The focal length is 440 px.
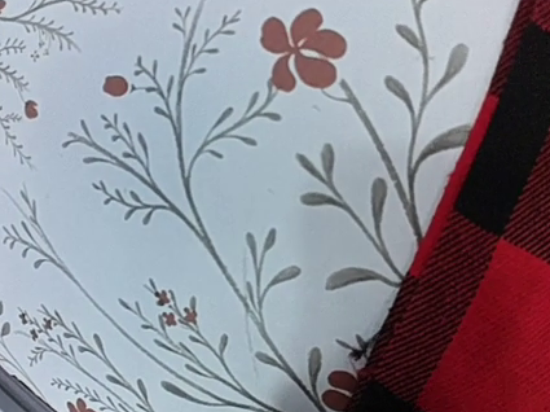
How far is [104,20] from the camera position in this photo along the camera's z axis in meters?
0.108

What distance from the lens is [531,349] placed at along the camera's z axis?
0.072 metres

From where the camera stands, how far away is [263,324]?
0.098 m

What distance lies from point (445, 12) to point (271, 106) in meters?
0.042

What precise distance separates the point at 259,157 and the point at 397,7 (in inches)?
1.71

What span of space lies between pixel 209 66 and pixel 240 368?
72 millimetres

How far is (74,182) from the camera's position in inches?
4.55

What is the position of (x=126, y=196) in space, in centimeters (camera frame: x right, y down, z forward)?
(-3.8, -0.3, 10.9)

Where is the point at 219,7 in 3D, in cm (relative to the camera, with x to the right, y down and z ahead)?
(-1.3, -4.6, 9.5)

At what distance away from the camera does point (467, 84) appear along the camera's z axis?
7.8cm

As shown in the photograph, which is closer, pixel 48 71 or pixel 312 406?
pixel 312 406

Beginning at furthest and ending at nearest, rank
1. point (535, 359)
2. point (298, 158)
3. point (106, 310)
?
point (106, 310)
point (298, 158)
point (535, 359)

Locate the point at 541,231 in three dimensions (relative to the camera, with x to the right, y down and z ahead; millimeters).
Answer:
(50, 5, 72)

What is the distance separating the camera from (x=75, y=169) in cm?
11.5

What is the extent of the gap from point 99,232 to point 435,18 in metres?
0.098

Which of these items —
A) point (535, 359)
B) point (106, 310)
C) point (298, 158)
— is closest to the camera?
point (535, 359)

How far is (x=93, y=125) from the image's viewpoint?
0.365ft

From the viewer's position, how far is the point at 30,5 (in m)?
0.119

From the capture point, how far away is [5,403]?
0.145m

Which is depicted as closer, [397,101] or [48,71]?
[397,101]

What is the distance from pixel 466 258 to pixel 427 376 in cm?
2.5

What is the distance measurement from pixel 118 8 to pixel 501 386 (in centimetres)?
12.8

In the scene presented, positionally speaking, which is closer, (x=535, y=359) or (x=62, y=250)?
(x=535, y=359)
